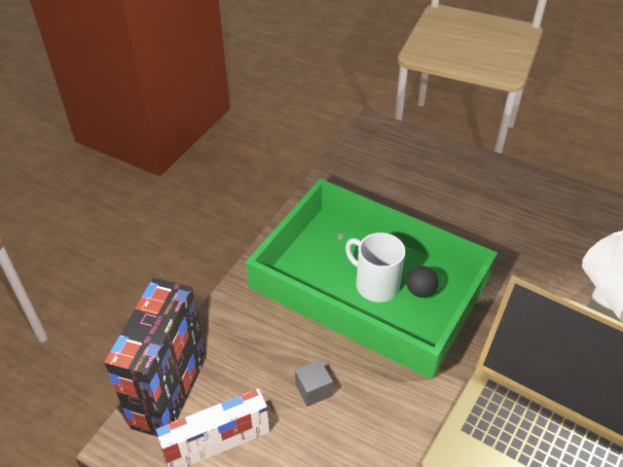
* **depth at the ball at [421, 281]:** 1.3 meters.
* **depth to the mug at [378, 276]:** 1.3 meters.
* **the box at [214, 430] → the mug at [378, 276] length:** 0.4 meters.
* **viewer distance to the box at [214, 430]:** 1.1 meters.
